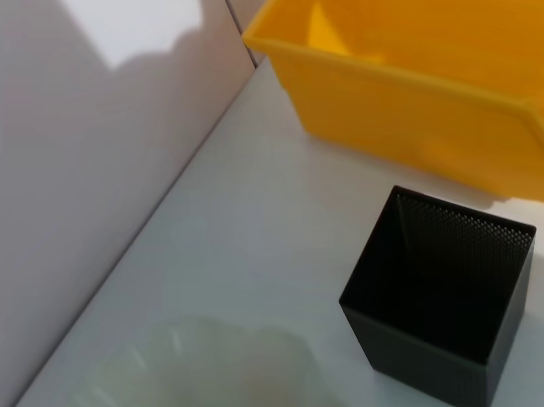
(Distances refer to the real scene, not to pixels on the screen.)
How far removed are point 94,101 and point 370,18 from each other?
0.23 metres

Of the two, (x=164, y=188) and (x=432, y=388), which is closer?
(x=432, y=388)

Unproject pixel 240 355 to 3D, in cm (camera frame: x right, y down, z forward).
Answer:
(-2.1, 10.2, 41.4)

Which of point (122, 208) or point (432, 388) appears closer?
point (432, 388)

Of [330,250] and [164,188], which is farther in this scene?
[164,188]

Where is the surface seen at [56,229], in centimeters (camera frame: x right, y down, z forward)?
(-14.7, 1.8, 41.7)

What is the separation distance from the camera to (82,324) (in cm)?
46.4

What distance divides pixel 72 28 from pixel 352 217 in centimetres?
22.5

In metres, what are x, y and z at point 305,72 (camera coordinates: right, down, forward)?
(0.022, -0.085, 0.400)

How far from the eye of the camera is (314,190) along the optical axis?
464 millimetres

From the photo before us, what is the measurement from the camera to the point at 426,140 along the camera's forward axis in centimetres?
40.0

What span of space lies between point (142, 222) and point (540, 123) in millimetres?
303

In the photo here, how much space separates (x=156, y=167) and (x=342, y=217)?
15.2 cm

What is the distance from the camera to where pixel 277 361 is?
0.41m

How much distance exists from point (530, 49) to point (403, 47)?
9.5cm

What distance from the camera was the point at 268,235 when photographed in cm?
45.7

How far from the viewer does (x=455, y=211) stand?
0.31 m

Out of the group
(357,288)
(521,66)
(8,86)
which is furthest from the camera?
(521,66)

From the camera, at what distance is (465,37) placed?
465mm

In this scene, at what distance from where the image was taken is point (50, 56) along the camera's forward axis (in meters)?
0.37

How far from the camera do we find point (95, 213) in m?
0.44

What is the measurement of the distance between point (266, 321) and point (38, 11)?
0.24 m

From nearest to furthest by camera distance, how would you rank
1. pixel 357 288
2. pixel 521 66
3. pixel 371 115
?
pixel 357 288
pixel 371 115
pixel 521 66
